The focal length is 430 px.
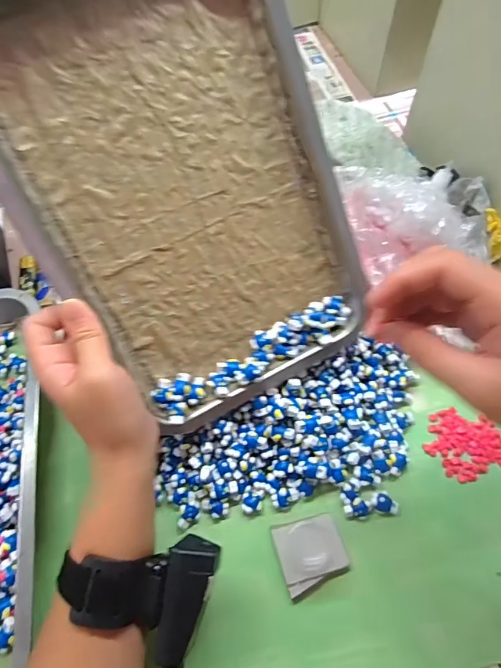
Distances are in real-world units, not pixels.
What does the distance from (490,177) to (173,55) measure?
0.326 metres

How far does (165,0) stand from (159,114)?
0.066 metres

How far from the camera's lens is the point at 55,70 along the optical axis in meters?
0.248

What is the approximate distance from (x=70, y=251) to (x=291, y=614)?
1.006 ft

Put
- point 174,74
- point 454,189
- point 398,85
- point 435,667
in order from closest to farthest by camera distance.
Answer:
point 174,74, point 435,667, point 454,189, point 398,85

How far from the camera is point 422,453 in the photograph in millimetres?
372

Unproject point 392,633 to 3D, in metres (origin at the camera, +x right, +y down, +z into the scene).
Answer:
(0.101, 0.214, 0.315)

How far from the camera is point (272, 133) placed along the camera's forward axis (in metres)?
0.306

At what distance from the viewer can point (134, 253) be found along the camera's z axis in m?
0.299

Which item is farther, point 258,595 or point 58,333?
point 258,595

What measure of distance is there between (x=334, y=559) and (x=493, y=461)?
15.8 cm

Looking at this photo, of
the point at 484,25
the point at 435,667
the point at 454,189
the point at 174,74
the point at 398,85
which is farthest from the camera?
the point at 398,85

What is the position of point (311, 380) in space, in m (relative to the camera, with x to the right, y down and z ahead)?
(0.052, 0.039, 0.372)

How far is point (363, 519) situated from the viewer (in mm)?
349

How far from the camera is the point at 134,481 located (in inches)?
10.58

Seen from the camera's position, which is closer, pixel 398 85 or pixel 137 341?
pixel 137 341

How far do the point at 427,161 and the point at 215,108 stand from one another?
1.079ft

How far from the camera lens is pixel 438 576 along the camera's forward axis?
332mm

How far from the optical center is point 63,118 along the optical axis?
25.9cm

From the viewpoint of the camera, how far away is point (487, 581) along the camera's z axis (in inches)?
12.92

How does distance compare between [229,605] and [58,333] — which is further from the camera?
[229,605]

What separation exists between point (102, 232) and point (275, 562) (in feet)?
0.921

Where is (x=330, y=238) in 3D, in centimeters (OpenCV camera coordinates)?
(6.2, -7.6, 33.7)
